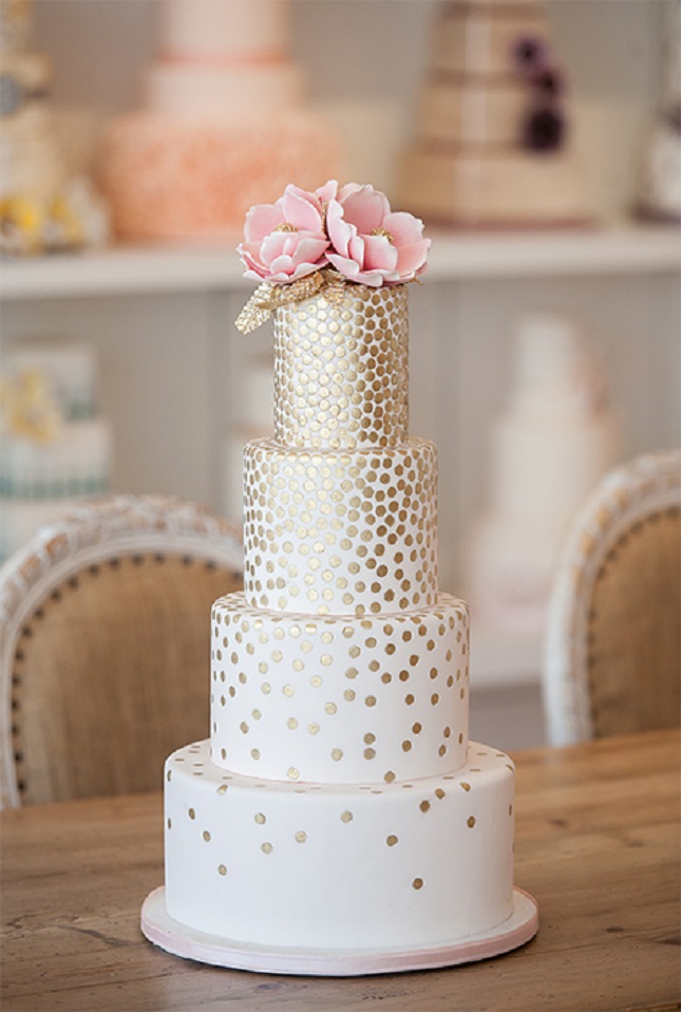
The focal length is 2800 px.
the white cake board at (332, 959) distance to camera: 205 centimeters
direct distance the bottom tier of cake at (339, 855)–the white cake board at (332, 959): 8 centimeters
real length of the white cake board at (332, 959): 28 centimeters
